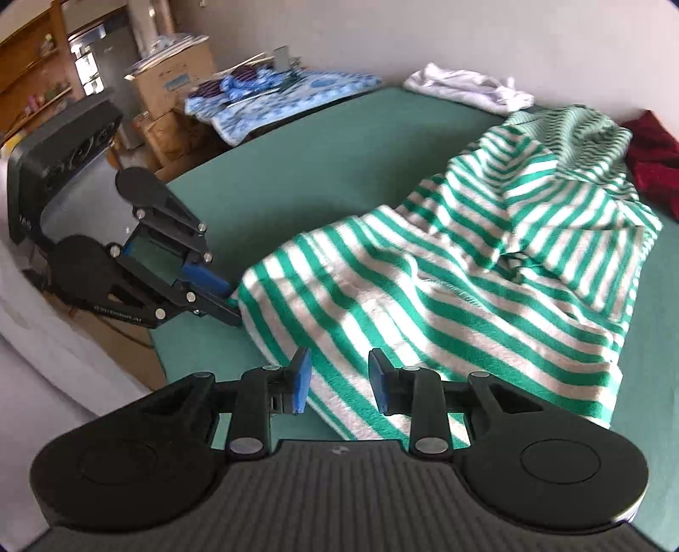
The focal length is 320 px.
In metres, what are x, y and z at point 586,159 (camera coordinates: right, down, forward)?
(0.334, -0.166, 0.315)

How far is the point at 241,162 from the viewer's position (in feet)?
1.385

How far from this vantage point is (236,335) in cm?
22.0

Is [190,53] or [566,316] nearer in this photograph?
[566,316]

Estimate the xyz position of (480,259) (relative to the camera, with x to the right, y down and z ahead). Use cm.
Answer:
(10.0, -1.5, 21.7)

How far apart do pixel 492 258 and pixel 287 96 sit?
0.689 m

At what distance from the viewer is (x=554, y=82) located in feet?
1.420

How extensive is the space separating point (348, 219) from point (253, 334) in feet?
0.367

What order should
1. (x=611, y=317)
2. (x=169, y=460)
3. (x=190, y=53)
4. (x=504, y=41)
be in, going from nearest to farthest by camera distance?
(x=169, y=460), (x=611, y=317), (x=504, y=41), (x=190, y=53)

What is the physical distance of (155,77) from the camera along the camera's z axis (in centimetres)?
83.1

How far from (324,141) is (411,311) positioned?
0.334 meters

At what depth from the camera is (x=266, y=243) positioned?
0.288m

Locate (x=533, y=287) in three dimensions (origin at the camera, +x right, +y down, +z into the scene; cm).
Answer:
(13.3, 0.5, 19.3)

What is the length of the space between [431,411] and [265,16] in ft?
4.333

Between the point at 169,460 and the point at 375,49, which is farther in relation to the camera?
the point at 375,49

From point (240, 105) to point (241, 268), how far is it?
607 millimetres

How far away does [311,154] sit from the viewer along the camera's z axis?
0.407 m

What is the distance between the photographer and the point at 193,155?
3.772 feet

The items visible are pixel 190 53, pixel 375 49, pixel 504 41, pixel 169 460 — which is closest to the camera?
pixel 169 460

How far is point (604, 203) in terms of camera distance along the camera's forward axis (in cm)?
22.9

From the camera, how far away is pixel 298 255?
227 millimetres

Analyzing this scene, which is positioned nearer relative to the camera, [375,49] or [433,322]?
[433,322]

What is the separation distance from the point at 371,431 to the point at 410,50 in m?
0.822
